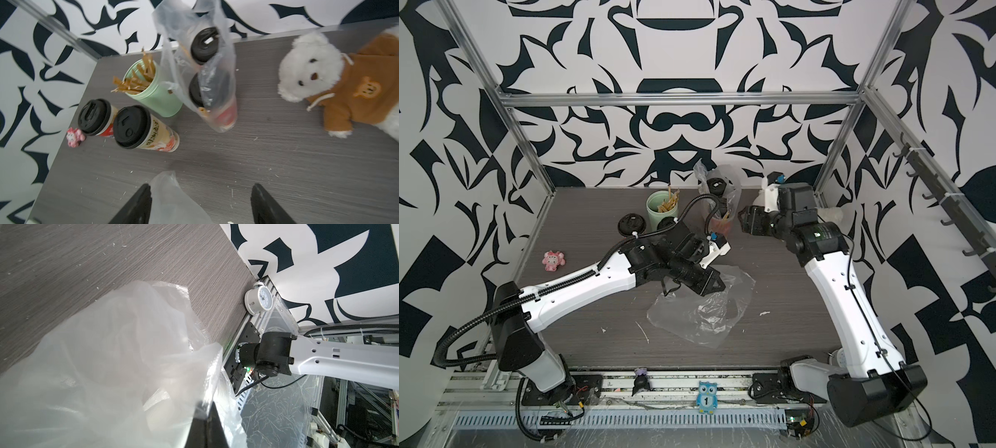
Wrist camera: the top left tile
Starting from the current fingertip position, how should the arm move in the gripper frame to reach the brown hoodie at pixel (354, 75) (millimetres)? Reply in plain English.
289 millimeters right, 7 millimeters up and 222 millimeters forward from the fingertips.
